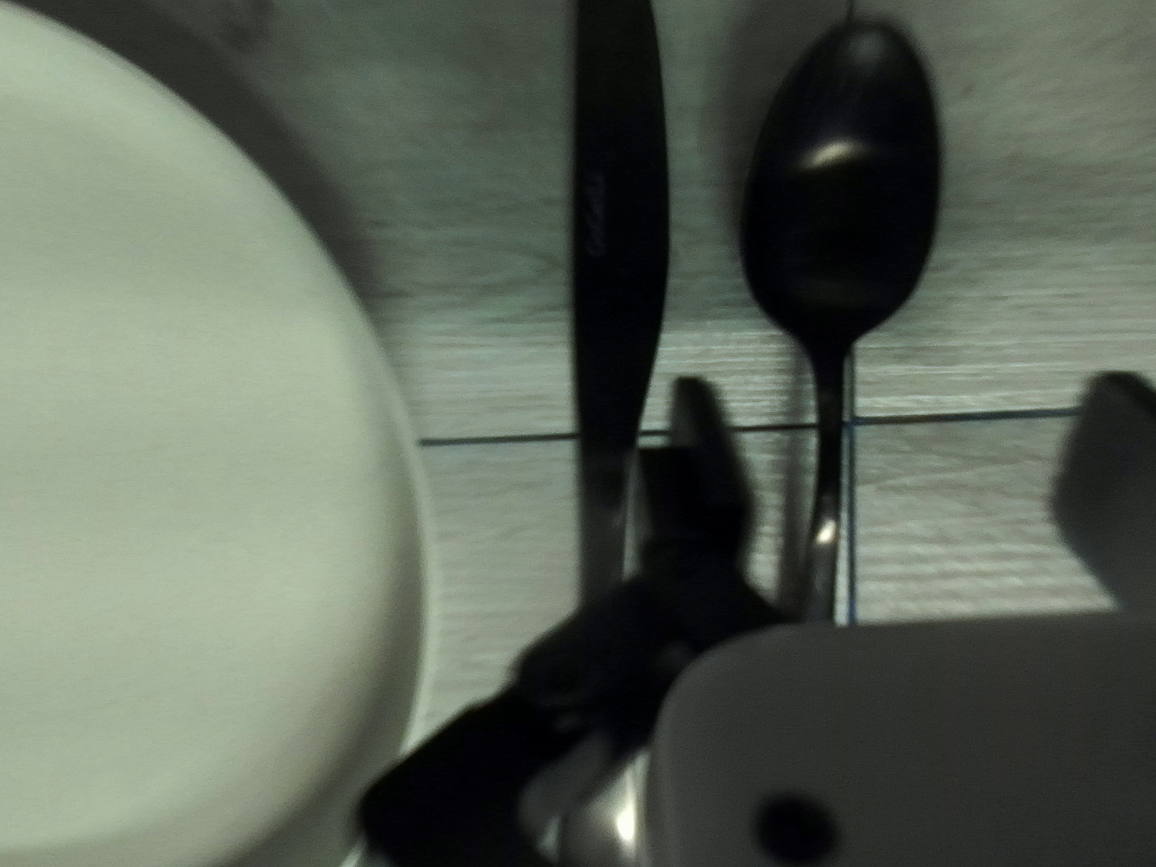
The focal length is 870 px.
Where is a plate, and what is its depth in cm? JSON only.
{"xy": [111, 482], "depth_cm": 21.5}
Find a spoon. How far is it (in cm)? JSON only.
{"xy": [841, 176], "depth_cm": 17.4}
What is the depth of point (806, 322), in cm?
18.7
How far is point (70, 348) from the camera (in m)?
0.209
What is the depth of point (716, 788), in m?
0.072
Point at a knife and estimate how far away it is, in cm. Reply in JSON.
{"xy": [620, 209], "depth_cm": 19.3}
